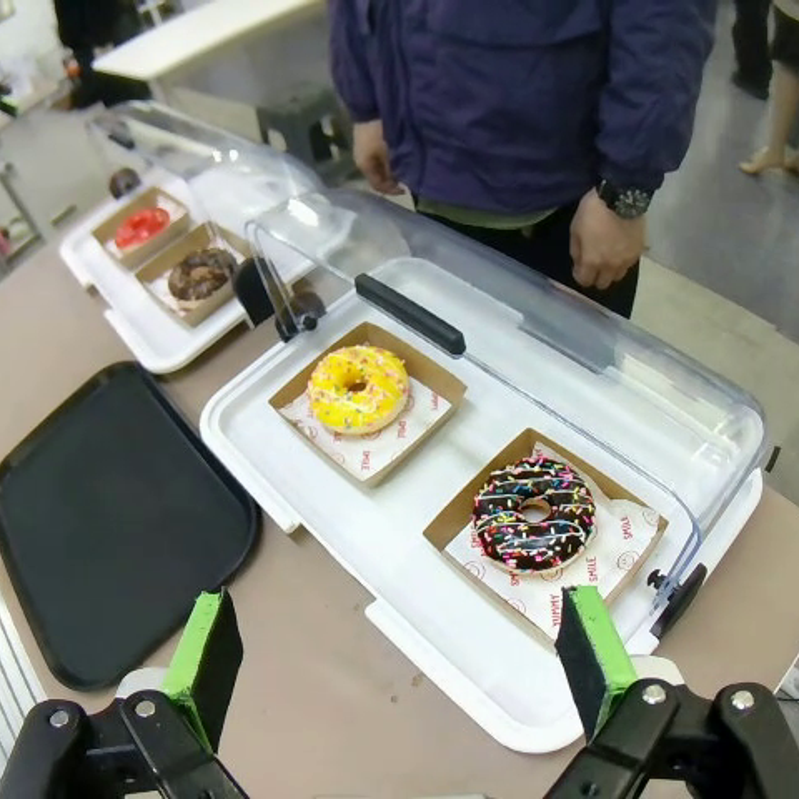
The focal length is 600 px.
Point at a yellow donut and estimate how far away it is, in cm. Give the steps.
Pixel: (360, 383)
Edge pixels: (308, 391), (408, 391)
Span in the image = 408 - 308 = 100 px
Actual span ~ 9.5 cm
Distance = focal length * actual span / span in the image = 600 * 9.5 / 100 = 57.0 cm
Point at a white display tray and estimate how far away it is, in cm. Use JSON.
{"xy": [160, 340], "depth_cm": 68.0}
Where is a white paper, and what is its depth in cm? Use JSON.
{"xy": [626, 525], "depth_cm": 44.3}
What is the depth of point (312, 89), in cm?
197.9
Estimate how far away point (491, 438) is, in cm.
52.9
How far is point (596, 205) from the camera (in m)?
0.558
